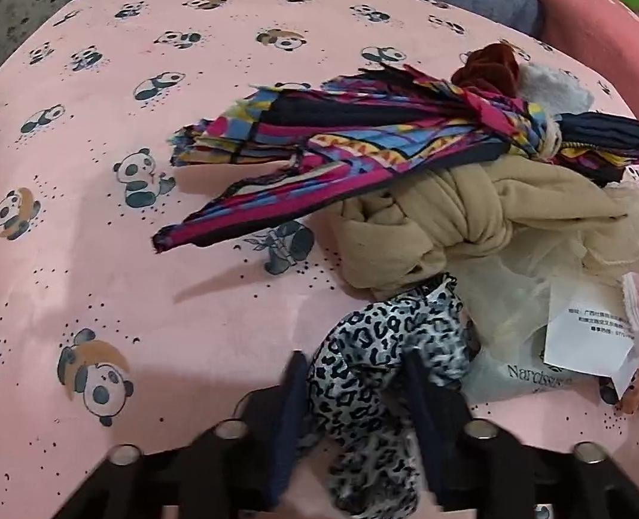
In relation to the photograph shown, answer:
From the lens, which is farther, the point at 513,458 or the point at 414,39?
the point at 414,39

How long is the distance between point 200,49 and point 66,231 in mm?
151

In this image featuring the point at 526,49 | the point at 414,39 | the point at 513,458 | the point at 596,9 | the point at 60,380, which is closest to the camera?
the point at 513,458

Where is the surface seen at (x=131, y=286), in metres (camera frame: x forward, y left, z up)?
(0.133, 0.075, -0.010)

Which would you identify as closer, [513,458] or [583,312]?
[513,458]

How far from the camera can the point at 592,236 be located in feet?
0.393

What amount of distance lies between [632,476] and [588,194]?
148mm

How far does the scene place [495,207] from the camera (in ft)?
0.370

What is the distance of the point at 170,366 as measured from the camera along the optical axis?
4.80 inches

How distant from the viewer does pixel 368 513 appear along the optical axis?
0.099 metres

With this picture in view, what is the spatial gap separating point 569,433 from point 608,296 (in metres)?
0.064

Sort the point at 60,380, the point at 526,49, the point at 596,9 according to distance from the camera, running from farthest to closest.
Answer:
the point at 596,9 > the point at 526,49 > the point at 60,380

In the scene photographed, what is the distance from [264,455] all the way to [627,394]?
0.169 m

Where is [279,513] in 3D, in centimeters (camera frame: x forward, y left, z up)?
(10.3, 1.6, -8.6)

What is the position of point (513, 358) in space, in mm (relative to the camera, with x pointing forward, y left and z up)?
(123, -73, -38)

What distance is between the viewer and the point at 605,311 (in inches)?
4.69

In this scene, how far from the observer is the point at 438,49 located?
24.3 cm

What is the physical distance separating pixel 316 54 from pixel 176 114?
10.2 cm

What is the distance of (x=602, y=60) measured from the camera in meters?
0.406

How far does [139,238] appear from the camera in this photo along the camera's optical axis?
143 mm

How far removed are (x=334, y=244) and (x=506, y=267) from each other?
70 millimetres

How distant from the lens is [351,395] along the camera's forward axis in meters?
0.111

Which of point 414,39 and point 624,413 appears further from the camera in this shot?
point 414,39
